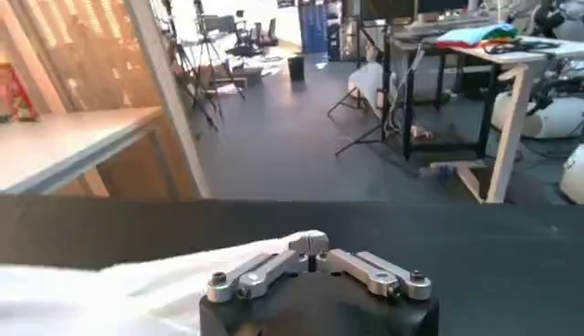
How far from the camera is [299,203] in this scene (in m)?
0.43

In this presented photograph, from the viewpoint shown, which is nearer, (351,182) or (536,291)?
(536,291)

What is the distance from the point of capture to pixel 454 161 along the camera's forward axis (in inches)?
82.03

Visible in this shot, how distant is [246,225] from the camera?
1.322 ft

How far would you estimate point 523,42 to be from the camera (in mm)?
1311

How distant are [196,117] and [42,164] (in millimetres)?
3326

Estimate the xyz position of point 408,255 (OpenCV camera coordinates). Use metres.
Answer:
(0.124, 0.090, 0.322)

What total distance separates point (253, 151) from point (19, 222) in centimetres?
230.5

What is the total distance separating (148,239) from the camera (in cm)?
40.2

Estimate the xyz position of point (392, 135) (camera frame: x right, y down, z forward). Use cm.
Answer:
(79.0, -29.1, 238.5)

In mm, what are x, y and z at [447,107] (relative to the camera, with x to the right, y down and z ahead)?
(1633, -688, 3152)

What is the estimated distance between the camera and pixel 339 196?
6.317 ft

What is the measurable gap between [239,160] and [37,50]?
159.6 centimetres

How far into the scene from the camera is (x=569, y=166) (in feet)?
5.29

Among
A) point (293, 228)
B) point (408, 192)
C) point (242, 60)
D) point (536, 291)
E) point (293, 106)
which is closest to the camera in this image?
point (536, 291)

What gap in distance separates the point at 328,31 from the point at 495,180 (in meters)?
5.81

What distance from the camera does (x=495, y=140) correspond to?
7.527 ft

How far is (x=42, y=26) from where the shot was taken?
1.17 m

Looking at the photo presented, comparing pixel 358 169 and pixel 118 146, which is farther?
pixel 358 169

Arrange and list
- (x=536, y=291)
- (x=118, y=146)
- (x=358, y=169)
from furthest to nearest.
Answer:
(x=358, y=169) → (x=118, y=146) → (x=536, y=291)

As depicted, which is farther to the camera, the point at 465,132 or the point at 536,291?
the point at 465,132

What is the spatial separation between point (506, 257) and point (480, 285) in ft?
0.17

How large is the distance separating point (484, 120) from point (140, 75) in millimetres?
2107
